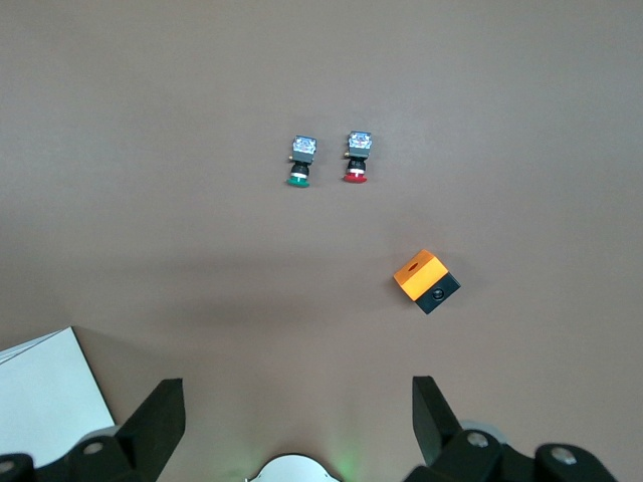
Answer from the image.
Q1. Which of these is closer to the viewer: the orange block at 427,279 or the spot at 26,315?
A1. the orange block at 427,279

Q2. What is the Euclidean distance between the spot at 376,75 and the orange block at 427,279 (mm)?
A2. ~342 mm

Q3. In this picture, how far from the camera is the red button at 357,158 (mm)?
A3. ~635 mm

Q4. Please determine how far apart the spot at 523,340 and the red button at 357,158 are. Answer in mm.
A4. ~447 mm

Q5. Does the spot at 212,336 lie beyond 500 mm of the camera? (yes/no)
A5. yes

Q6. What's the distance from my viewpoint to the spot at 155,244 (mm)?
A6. ~681 mm

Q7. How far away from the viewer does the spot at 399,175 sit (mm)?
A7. ~660 mm

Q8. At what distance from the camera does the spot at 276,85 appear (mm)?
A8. ~640 mm

